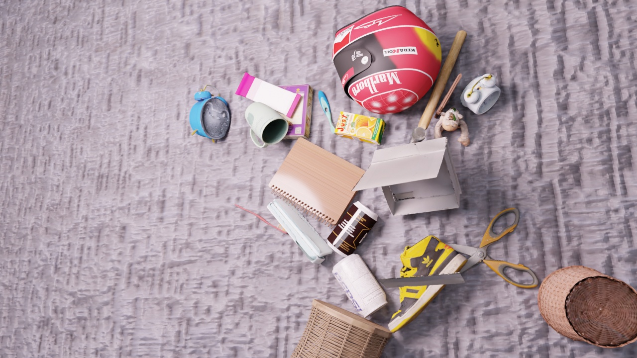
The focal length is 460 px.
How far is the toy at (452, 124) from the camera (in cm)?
106.5
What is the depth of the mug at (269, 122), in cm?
120.8
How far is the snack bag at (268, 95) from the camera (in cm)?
125.2
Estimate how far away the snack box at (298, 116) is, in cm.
125.7
